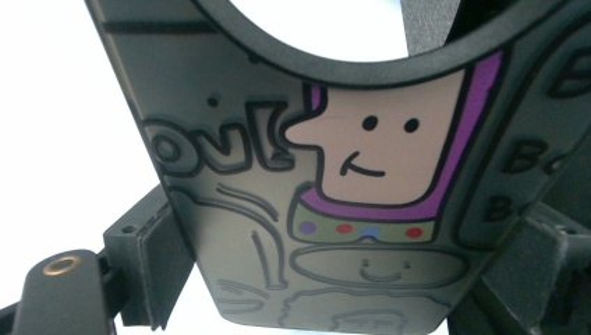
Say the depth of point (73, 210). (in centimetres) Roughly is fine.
15 centimeters

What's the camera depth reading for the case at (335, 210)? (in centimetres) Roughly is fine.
6 centimeters

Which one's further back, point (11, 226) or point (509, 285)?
point (11, 226)

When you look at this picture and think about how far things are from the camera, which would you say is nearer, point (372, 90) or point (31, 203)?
point (372, 90)

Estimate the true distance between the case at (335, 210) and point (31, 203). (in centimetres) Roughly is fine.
17 centimeters

